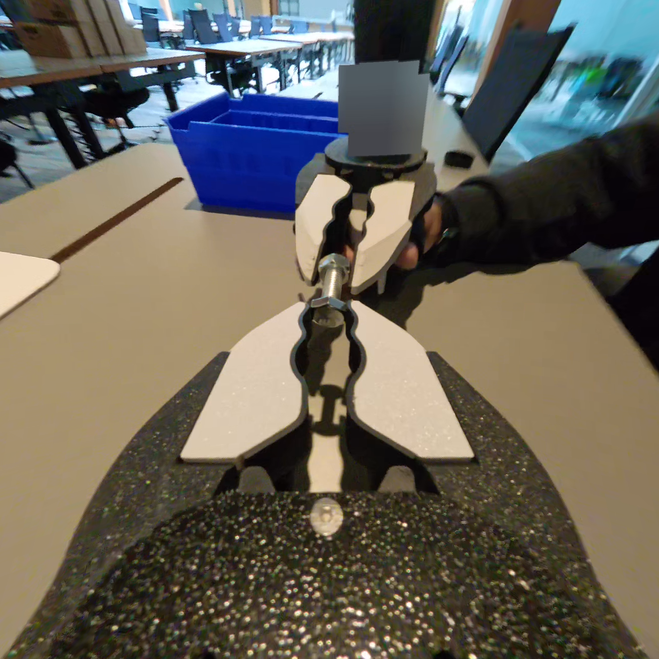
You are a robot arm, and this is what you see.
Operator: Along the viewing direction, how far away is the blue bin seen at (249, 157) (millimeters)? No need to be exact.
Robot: The depth is 341 mm.
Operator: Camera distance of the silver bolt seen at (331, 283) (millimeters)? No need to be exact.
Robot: It's 138 mm away.
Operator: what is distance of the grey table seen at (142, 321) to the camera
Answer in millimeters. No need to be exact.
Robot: Maybe 247 mm.
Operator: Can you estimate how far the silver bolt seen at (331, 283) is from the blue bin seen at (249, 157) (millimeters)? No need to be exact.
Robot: Best guess: 295 mm.
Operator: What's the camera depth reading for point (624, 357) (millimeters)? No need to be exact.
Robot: It's about 247 mm away.
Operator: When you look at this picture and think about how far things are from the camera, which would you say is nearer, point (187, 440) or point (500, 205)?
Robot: Point (187, 440).
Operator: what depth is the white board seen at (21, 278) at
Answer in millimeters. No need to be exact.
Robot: Depth: 271 mm.
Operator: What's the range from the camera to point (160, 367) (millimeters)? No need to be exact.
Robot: That's 217 mm.
